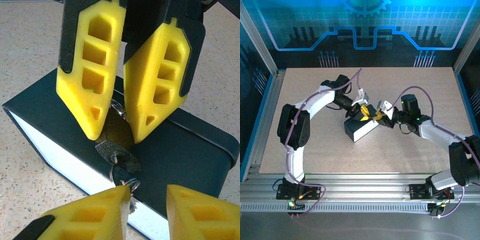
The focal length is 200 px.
Prompt: Is the gripper's aim off the dark rectangular tin located at (192, 150) by no more than 10 millimeters? Return a boolean.
Response: False

Prompt: Looking down the gripper's axis, how far ahead of the tips is the dark rectangular tin located at (192, 150) in millimetres? Tell me briefly.
Response: 42 millimeters forward.

